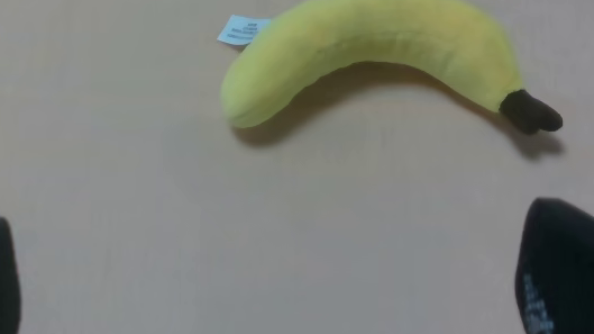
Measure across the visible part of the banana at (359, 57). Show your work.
Actual span ≈ 15.3 cm
Edge pixels: (240, 55), (514, 60)
Apparent span = √((514 − 240)² + (60 − 55)²) = 274 px
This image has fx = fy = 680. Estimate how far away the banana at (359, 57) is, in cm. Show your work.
Depth = focal length × actual span ÷ apparent span = 680 × 15.3 ÷ 274 = 38.0 cm
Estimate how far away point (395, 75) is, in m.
0.415
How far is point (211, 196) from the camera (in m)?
0.369
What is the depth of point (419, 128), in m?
0.397
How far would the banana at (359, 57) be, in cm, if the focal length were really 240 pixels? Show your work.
Depth = focal length × actual span ÷ apparent span = 240 × 15.3 ÷ 274 = 13.4 cm
